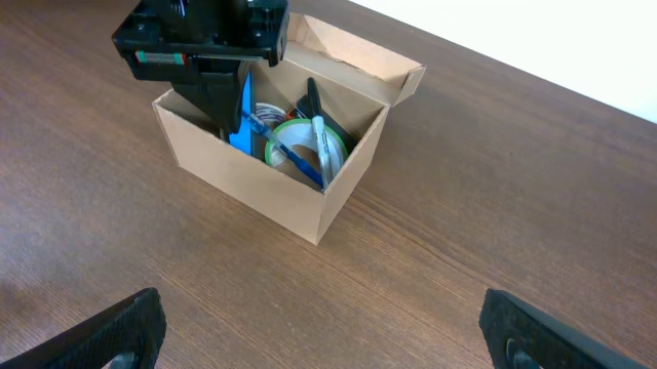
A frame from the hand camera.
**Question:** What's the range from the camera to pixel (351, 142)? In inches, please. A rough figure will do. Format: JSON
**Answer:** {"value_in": 16}

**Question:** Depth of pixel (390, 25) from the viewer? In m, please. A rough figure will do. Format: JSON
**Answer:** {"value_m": 0.62}

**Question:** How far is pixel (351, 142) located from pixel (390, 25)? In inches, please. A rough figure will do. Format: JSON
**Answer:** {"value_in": 13}

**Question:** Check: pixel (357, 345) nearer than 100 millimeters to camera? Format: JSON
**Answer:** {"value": false}

